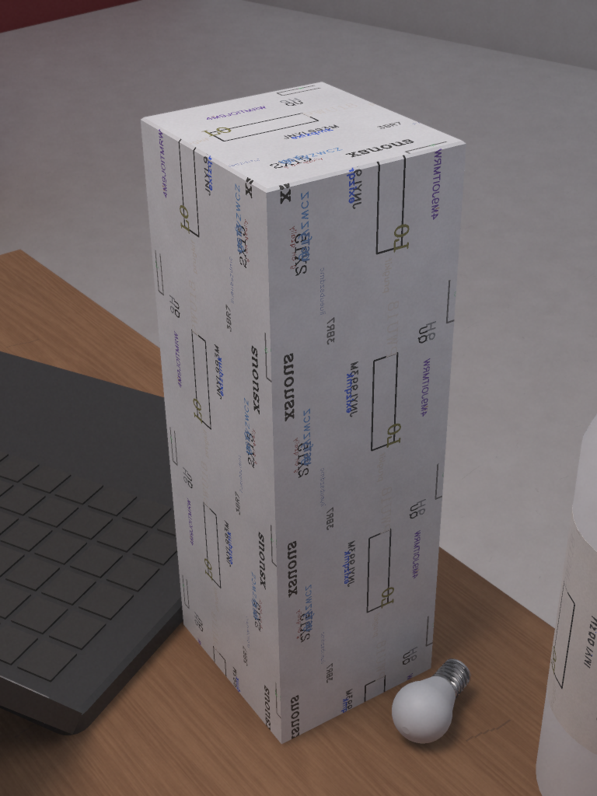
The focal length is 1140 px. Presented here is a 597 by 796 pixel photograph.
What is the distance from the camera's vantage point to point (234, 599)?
16.30 inches

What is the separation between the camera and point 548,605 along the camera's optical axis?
147.9 cm

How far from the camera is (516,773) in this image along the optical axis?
0.41m

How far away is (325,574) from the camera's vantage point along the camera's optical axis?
0.39 m

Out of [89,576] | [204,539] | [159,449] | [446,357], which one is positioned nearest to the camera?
[446,357]

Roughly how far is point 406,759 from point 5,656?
0.16 metres

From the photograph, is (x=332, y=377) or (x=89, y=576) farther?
(x=89, y=576)

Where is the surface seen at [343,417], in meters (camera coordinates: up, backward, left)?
(-0.006, -0.360, -0.014)

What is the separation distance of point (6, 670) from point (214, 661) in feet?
0.26

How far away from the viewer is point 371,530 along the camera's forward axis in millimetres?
392

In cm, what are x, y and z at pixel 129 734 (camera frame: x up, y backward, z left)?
(-12.4, -42.3, 6.3)

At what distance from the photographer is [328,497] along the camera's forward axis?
0.37 meters

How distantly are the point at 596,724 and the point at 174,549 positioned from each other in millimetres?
205

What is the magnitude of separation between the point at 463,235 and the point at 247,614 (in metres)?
2.16

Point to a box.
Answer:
(305,386)

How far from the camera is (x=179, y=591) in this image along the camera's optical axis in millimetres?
472

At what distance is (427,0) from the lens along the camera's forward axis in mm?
3896

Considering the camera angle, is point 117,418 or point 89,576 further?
point 117,418
